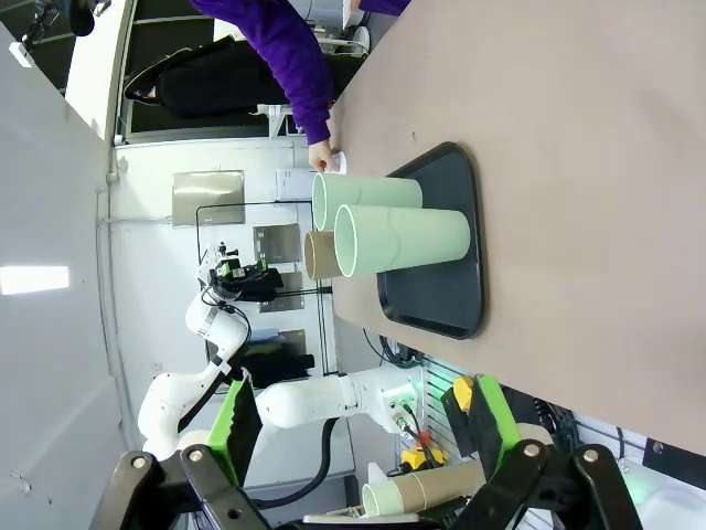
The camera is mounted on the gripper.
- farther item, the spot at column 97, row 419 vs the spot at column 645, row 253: the spot at column 97, row 419
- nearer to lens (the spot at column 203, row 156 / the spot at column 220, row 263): the spot at column 220, row 263
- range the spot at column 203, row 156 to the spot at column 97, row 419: 2.9 meters
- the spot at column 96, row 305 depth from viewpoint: 3.4 meters
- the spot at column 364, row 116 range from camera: 0.8 meters
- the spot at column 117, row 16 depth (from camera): 3.2 meters
